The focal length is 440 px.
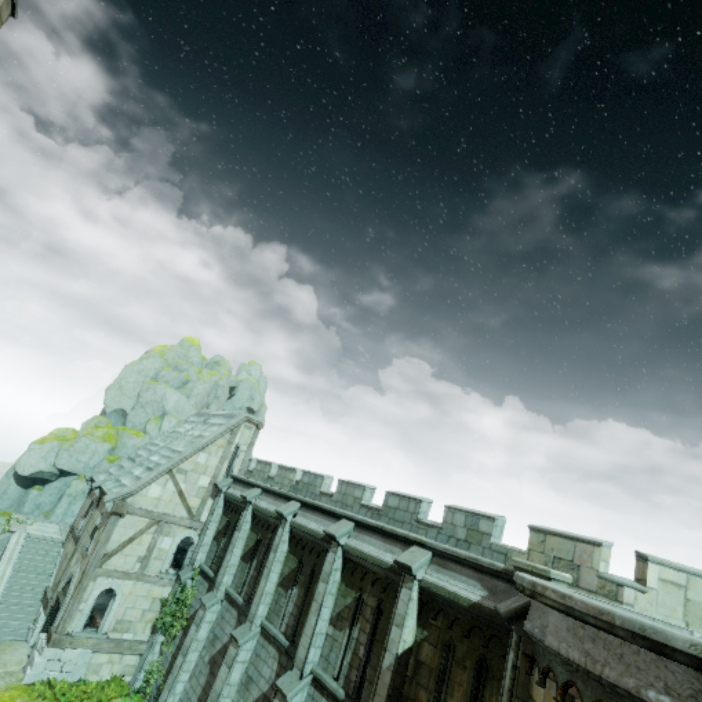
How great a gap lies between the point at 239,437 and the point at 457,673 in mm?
17587

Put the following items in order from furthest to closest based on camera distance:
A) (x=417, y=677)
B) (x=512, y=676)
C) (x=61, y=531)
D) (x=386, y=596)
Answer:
(x=61, y=531)
(x=386, y=596)
(x=417, y=677)
(x=512, y=676)

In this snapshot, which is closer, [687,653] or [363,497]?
[687,653]

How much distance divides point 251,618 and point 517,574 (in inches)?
476

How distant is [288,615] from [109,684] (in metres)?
10.9

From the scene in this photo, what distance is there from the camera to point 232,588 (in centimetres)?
1937

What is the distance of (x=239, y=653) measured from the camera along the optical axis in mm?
15846

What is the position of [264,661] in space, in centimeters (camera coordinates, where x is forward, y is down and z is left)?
(1540, 1072, 296)

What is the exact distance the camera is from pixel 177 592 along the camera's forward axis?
71.4 ft

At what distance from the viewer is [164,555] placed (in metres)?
22.4

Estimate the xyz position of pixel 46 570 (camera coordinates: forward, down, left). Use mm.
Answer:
(25383, 12122, 16790)

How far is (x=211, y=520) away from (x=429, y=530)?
12.1 meters

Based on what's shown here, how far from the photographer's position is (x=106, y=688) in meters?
19.4

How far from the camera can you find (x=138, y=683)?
67.3ft

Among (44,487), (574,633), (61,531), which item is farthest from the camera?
(44,487)

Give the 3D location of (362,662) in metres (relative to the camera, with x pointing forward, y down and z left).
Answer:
(12.25, 8.67, -0.34)

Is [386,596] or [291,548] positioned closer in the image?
[386,596]

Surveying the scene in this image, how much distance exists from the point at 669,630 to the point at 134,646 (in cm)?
2357

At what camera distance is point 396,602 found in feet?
38.3

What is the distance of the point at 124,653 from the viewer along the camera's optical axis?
2080cm

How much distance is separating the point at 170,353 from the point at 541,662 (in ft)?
134

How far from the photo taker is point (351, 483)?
71.5 feet

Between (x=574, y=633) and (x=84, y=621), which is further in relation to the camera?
(x=84, y=621)
